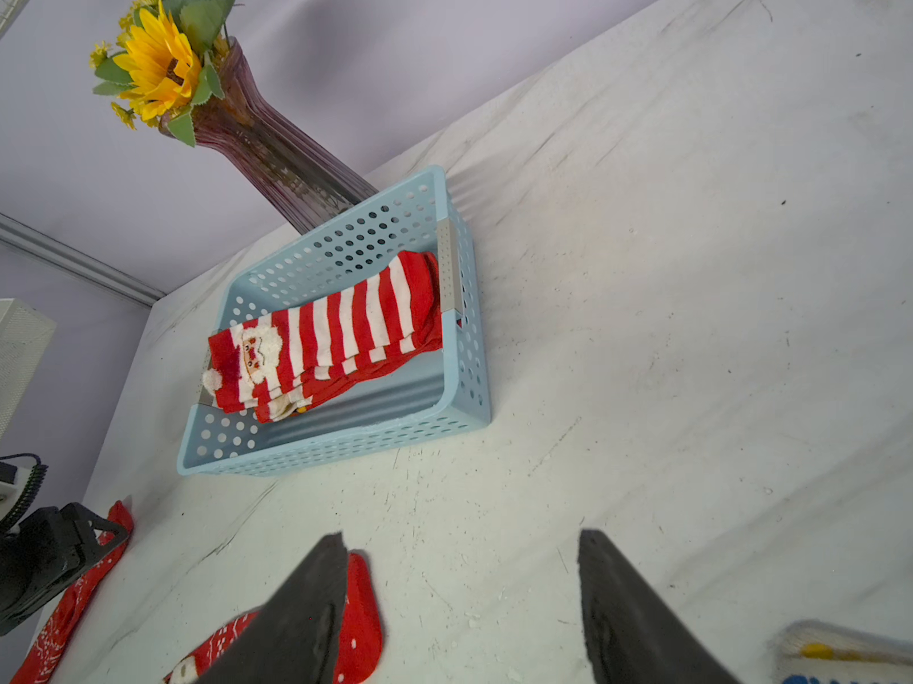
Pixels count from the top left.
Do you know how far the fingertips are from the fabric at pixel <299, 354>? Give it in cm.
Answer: 32 cm.
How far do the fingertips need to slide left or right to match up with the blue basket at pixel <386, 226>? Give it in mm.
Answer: Left: 76 mm.
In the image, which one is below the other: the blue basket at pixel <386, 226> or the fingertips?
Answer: The fingertips.
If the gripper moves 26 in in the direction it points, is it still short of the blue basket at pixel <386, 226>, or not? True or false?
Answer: False.
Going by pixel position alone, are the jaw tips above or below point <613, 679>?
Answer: Above.
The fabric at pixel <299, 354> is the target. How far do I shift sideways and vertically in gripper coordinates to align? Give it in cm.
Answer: Left: 16 cm, then down: 9 cm.
